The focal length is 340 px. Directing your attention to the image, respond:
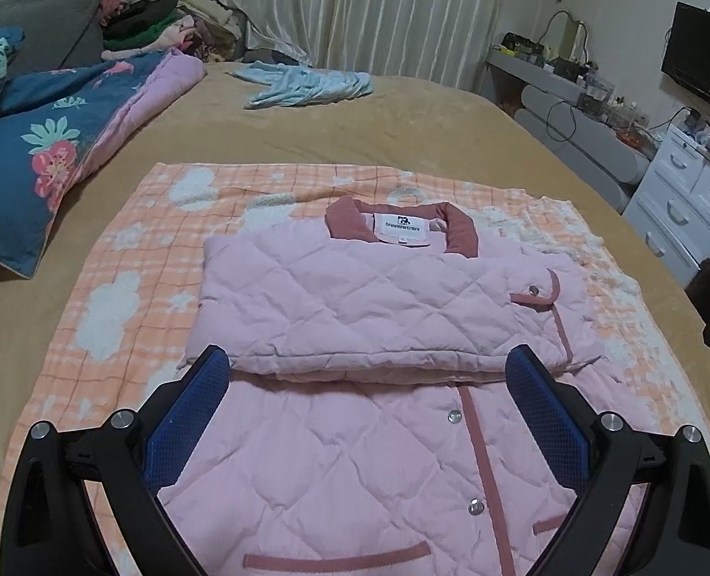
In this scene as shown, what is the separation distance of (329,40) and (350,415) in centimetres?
263.5

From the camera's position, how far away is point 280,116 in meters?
0.841

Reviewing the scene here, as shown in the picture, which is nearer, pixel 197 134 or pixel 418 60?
pixel 197 134

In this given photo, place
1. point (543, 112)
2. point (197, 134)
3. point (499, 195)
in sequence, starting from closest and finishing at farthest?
1. point (499, 195)
2. point (197, 134)
3. point (543, 112)

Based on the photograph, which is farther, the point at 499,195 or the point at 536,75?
the point at 536,75

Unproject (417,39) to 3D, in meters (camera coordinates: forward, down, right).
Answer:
(2.083, -1.929, 0.481)

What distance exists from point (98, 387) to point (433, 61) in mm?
2894

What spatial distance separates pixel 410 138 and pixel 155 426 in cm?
91.0

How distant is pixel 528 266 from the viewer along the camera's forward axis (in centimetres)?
40.5

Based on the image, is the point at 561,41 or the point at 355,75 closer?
the point at 355,75

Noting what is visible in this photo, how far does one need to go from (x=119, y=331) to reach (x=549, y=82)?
2.434m

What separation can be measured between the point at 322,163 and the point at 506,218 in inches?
15.58

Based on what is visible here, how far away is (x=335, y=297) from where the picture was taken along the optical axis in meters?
0.344

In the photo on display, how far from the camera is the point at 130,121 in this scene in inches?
25.04

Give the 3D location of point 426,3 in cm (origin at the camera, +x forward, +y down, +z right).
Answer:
(184.4, -214.6, 53.7)

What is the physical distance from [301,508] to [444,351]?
0.636 ft

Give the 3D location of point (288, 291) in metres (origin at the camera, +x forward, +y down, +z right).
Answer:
(0.346, 0.004, -0.069)

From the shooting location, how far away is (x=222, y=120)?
79.7 centimetres

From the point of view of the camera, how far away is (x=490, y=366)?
0.325 metres

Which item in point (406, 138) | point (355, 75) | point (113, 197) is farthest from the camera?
point (355, 75)

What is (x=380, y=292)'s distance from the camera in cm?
35.0

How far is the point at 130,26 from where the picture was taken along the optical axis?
1.071 metres

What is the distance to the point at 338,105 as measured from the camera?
3.190ft
